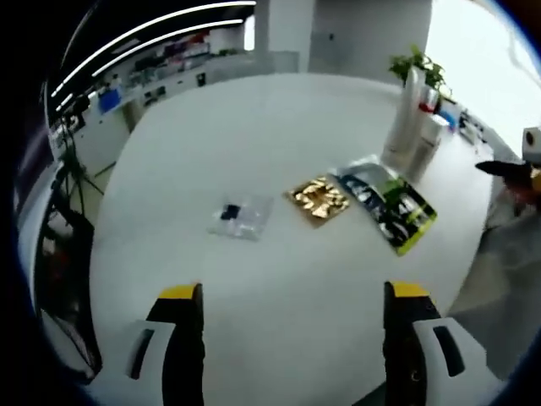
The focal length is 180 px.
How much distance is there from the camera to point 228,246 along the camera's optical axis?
18.3 cm

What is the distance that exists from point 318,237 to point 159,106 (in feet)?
2.833

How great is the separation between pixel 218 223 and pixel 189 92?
83.9cm

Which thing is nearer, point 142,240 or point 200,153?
point 142,240

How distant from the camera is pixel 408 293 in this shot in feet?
0.249

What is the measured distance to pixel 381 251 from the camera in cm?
18.1

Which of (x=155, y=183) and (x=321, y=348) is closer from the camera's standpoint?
(x=321, y=348)

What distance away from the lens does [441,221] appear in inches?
8.22

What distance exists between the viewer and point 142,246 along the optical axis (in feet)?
0.563

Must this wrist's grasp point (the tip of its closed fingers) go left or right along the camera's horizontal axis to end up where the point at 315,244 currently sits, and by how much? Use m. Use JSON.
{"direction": "right", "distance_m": 0.032}

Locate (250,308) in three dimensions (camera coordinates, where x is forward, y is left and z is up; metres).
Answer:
(0.144, 0.034, -0.091)

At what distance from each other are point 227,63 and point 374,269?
47.84 inches

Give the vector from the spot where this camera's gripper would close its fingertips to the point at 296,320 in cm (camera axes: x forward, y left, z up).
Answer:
(1.4, -1.0, -5.0)

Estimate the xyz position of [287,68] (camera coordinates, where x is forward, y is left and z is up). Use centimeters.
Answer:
(144.3, 0.0, 143.1)

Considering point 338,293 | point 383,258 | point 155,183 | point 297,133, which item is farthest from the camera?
point 297,133

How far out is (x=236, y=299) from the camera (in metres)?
0.149

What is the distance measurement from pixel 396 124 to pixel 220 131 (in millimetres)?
342

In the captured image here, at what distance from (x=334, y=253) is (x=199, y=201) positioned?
18.0 centimetres

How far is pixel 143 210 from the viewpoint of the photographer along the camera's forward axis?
207 mm

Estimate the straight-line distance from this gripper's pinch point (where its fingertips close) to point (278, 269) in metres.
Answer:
0.047

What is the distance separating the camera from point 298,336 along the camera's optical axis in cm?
12.9

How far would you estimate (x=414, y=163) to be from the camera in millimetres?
238

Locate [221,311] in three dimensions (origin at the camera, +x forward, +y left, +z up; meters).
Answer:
(0.139, 0.062, -0.096)

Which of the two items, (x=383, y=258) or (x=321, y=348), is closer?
(x=321, y=348)

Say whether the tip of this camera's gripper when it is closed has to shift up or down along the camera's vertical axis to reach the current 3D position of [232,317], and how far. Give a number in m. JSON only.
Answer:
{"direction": "down", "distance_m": 0.049}

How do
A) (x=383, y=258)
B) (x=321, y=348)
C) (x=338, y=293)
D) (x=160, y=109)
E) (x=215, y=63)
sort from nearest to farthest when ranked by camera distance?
(x=321, y=348), (x=338, y=293), (x=383, y=258), (x=160, y=109), (x=215, y=63)

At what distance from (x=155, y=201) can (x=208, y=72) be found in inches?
39.71
